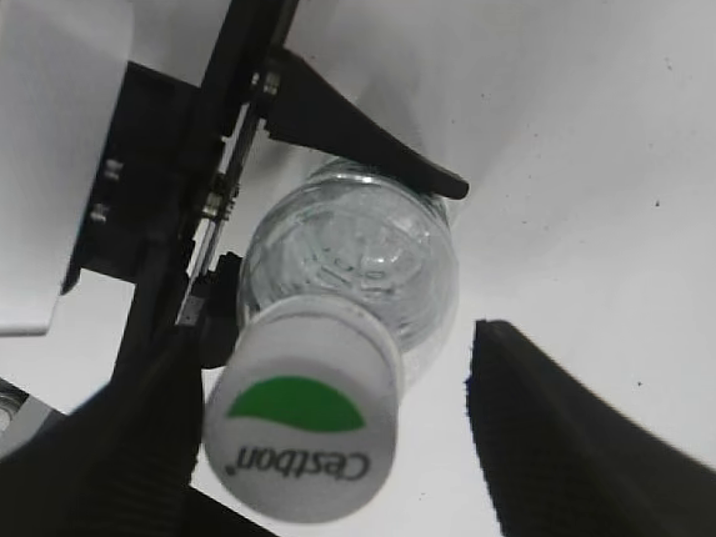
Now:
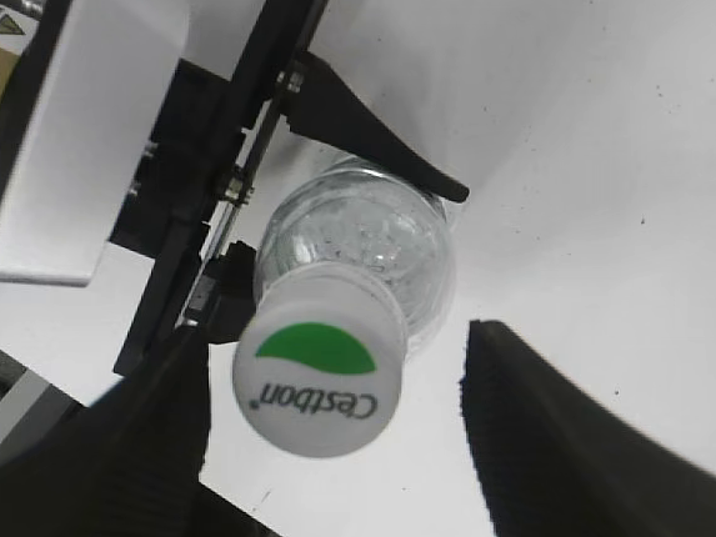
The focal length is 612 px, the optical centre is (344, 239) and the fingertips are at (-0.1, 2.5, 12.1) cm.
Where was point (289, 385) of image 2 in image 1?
[267, 447]
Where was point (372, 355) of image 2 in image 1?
[360, 409]
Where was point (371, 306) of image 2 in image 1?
[357, 348]
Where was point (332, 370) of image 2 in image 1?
[315, 428]
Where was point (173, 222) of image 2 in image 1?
[147, 245]
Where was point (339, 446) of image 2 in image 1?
[330, 512]
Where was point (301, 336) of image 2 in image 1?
[278, 392]
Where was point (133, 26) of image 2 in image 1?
[64, 43]
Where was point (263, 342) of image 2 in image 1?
[235, 401]
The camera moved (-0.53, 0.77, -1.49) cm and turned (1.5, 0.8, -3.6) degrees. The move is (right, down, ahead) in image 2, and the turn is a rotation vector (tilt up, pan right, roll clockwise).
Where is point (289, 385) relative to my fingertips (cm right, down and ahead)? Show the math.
Match in image 1: (267, 447)
Lens distortion: small
Corrected for the turn = (267, 447) rotated by (-1.5, -0.8, 3.6) degrees = (244, 460)
Parallax in y = 460 - 385 = 75 px
Pixels from centre = 460 - 239 = 221 px
Depth = (focal length × move down - pixels from centre × move ahead) / parallax = (612 × 0.77 - 221 × (-1.49)) / 75 = (471.24 - (-329.29)) / 75 = 800.53 / 75 = 10.7 cm
Right of the camera = (x - centre x) × depth / focal length = (289 - 344) × 10.7 / 612 = -1.0 cm
Down from the camera = (y - centre y) × depth / focal length = (385 - 239) × 10.7 / 612 = 2.6 cm
Offset = (right, down, depth) - fingertips = (-1.0, 2.6, 10.7) - (-0.1, 2.5, 12.1) = (-0.9, 0.1, -1.4) cm
Between the fingers? yes
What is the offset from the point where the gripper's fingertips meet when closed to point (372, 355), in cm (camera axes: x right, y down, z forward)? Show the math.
Match in image 1: (360, 409)
Lens distortion: small
Corrected for the turn = (360, 409) rotated by (-1.5, -0.8, 3.6) degrees = (340, 427)
Parallax in y = 427 - 355 = 72 px
Pixels from centre = 427 - 239 = 188 px
Depth = (focal length × move down - pixels from centre × move ahead) / parallax = (612 × 0.77 - 188 × (-1.49)) / 72 = (471.24 - (-280.12)) / 72 = 751.36 / 72 = 10.4 cm
Right of the camera = (x - centre x) × depth / focal length = (372 - 344) × 10.4 / 612 = 0.5 cm
Down from the camera = (y - centre y) × depth / focal length = (355 - 239) × 10.4 / 612 = 2.0 cm
Offset = (right, down, depth) - fingertips = (0.5, 2.0, 10.4) - (-0.1, 2.5, 12.1) = (0.6, -0.5, -1.7) cm
Between the fingers? maybe
